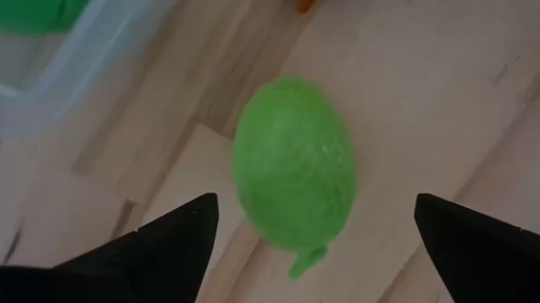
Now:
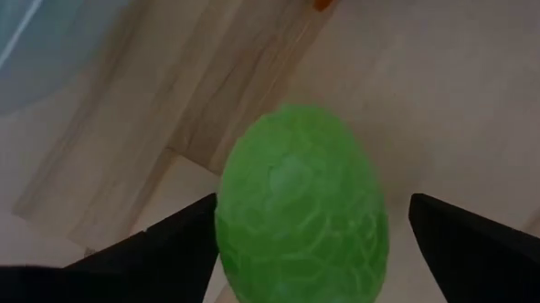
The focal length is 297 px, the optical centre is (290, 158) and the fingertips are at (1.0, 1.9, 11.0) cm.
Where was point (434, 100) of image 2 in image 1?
[390, 82]
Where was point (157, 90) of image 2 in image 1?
[185, 74]
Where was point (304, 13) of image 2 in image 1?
[292, 16]
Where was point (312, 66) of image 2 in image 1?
[299, 55]
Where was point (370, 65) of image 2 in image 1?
[342, 54]
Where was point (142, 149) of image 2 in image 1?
[173, 118]
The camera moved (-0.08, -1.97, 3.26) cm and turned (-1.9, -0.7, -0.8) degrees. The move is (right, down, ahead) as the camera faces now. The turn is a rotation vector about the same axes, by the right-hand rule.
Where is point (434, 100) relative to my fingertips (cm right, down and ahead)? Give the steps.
Match in image 1: (390, 82)
Lens distortion: small
Corrected for the turn = (390, 82) rotated by (1.9, 0.7, 0.8) degrees = (396, 73)
Disparity in x = 396 - 434 = -38 px
Pixels from centre = 396 - 290 = 106 px
Depth = (focal length · move right - pixels from centre · move ahead) / disparity = (297 · (-0.08) - 106 · 3.26) / (-38) = (-23.76 - 345.56) / (-38) = -369.32 / (-38) = 9.7 cm
Right of the camera = (x - centre x) · depth / focal length = (434 - 290) · 9.7 / 297 = 4.7 cm
Down from the camera = (y - centre y) · depth / focal length = (100 - 158) · 9.7 / 297 = -1.9 cm
From the fingertips = (right, down, depth) - fingertips = (4.7, -1.9, 9.7) - (1.0, 1.9, 11.0) = (3.7, -3.8, -1.3) cm
Is that point where the fingertips would close? no
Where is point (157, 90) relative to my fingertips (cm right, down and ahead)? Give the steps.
Match in image 1: (185, 74)
Lens distortion: small
Corrected for the turn = (185, 74) rotated by (1.9, 0.7, 0.8) degrees = (189, 62)
Disparity in x = 189 - 157 = 32 px
Pixels from centre = 189 - 290 = -101 px
Depth = (focal length · move right - pixels from centre · move ahead) / disparity = (297 · (-0.08) - (-101) · 3.26) / 32 = (-23.76 - (-329.26)) / 32 = 305.5 / 32 = 9.5 cm
Right of the camera = (x - centre x) · depth / focal length = (157 - 290) · 9.5 / 297 = -4.3 cm
Down from the camera = (y - centre y) · depth / focal length = (90 - 158) · 9.5 / 297 = -2.2 cm
From the fingertips = (right, down, depth) - fingertips = (-4.3, -2.2, 9.5) - (1.0, 1.9, 11.0) = (-5.3, -4.1, -1.5) cm
Is that point where the fingertips would close? no
